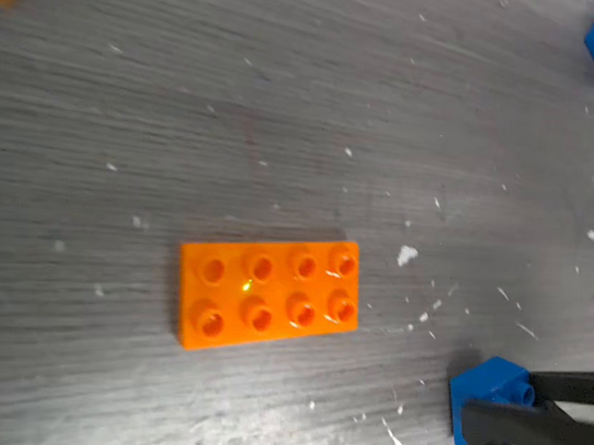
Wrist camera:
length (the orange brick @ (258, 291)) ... 2.5 inches
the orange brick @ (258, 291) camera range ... 6.3 inches
